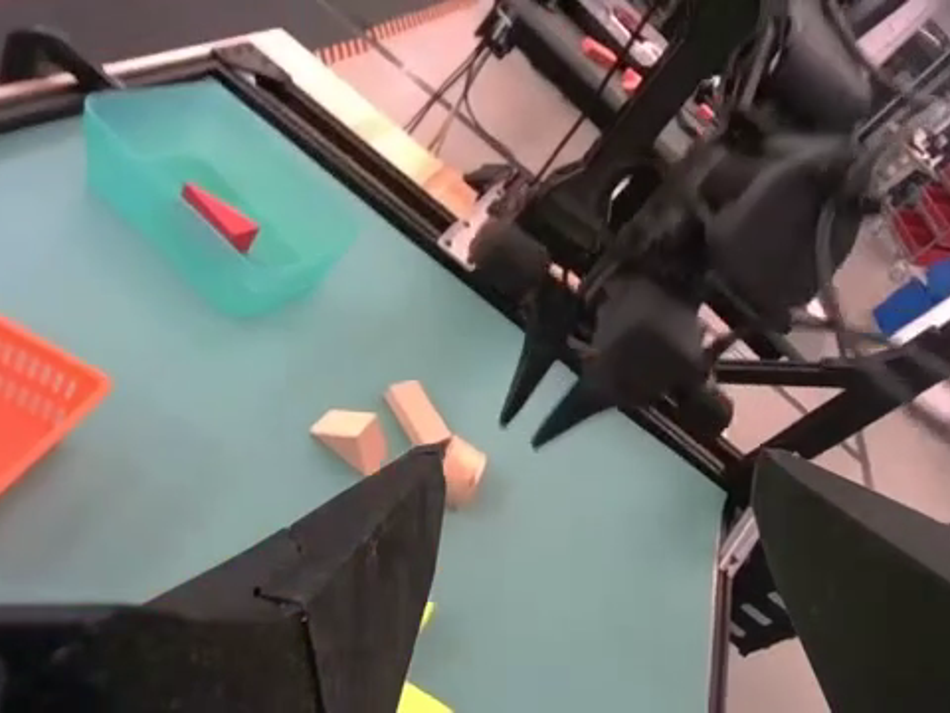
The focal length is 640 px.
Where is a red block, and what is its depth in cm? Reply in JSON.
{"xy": [232, 224], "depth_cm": 50.7}
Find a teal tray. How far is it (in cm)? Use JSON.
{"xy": [175, 135], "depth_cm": 55.6}
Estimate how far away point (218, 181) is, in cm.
57.1
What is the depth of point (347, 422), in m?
0.479
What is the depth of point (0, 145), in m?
0.463
